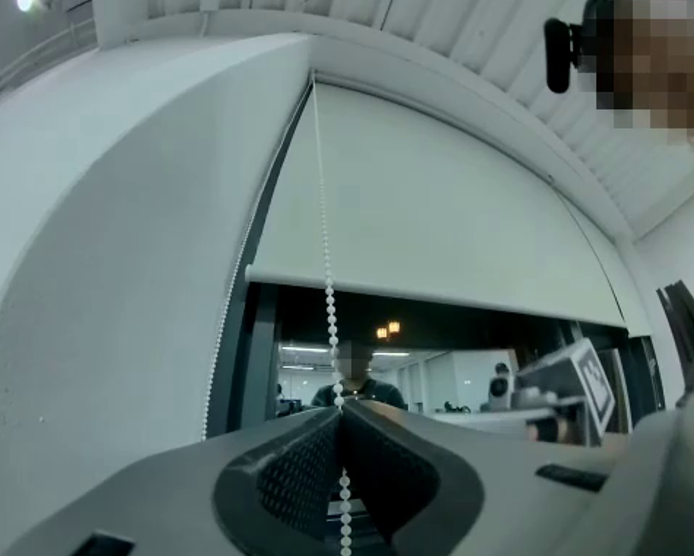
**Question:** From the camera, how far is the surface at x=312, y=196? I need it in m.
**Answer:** around 0.389 metres

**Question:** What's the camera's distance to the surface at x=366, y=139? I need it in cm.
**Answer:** around 59.2 centimetres

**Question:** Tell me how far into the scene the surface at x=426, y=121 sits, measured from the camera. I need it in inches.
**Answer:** around 35.8 inches

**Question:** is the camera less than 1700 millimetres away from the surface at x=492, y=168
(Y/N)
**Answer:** Y

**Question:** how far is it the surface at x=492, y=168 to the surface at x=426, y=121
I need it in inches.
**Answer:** around 14.6 inches

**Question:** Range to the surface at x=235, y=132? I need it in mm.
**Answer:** around 205 millimetres

